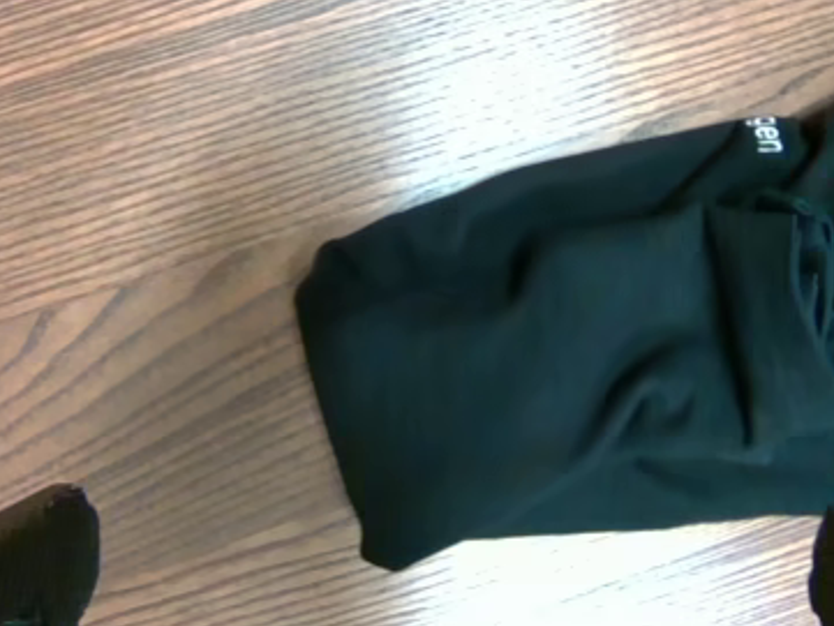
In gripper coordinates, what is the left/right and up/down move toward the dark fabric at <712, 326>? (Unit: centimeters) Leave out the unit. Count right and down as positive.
(9.5, 7.3)
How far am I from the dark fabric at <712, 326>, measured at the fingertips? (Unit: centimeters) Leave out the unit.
20.9
